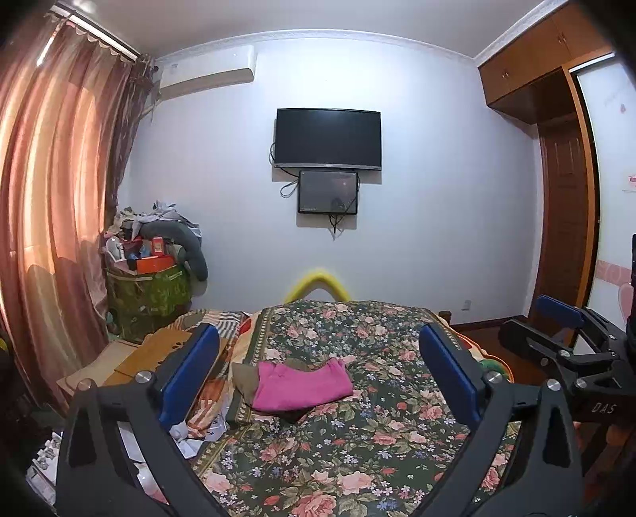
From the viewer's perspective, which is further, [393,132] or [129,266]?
[393,132]

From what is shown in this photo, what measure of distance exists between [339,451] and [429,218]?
169.7cm

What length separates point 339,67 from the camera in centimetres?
146.8

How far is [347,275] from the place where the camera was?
69.33 inches

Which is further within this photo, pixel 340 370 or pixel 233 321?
pixel 233 321

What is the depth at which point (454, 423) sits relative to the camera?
38.8 cm

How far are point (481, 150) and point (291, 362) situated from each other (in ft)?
6.876

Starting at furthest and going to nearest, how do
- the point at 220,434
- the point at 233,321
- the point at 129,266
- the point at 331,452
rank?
the point at 129,266, the point at 233,321, the point at 220,434, the point at 331,452

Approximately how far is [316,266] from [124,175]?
6.111ft

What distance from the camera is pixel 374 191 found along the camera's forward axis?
5.421 feet

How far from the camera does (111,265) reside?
1259 millimetres

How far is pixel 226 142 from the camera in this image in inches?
62.44

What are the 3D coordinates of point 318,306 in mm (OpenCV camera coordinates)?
(-3, 210, 1024)

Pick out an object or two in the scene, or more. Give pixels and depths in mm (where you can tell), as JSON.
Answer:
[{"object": "wooden wardrobe", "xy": [557, 199]}, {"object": "floral bed", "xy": [358, 446], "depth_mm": 347}, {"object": "curtains", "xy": [52, 239]}, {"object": "TV", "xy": [328, 138], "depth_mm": 1520}]

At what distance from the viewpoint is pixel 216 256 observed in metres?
1.735

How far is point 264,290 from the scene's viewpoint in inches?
69.99

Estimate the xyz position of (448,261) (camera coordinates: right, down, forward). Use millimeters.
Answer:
(1030, 43, 1752)

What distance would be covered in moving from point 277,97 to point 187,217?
44.85 inches
